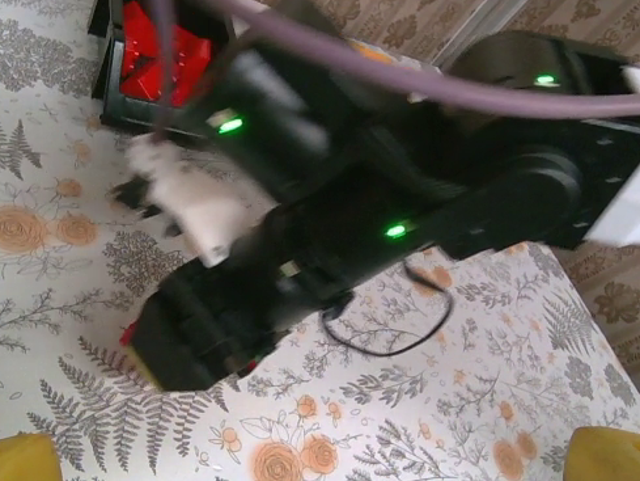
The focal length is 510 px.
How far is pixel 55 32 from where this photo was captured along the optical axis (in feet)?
1.577

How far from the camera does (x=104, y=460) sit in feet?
0.979

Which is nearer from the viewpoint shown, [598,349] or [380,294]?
[380,294]

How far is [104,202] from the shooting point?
0.404m

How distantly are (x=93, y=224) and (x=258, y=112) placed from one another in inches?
9.71

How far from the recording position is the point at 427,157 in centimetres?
20.8

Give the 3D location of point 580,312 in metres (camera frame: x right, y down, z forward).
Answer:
(0.384, 0.107, 0.758)

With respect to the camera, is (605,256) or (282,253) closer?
(282,253)

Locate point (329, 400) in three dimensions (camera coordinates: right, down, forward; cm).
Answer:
(0.7, 13.3, 41.8)

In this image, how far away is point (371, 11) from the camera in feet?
2.796

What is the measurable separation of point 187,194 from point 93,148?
0.206 metres

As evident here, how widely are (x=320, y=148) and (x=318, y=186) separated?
16 millimetres

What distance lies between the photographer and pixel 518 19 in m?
0.927

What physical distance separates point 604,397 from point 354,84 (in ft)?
2.110

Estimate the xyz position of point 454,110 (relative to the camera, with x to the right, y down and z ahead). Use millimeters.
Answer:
(51, -49, 197)

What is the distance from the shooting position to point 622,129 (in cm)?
17.6

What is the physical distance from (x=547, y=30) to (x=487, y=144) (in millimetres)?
838

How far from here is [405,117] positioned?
216 mm

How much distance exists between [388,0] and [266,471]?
0.756 meters

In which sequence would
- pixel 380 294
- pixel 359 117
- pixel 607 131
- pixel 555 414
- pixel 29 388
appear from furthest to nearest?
1. pixel 555 414
2. pixel 380 294
3. pixel 29 388
4. pixel 359 117
5. pixel 607 131

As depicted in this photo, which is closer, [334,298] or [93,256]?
[334,298]

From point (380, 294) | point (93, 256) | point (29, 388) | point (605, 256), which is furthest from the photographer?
point (605, 256)

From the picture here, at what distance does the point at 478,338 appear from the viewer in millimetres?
581
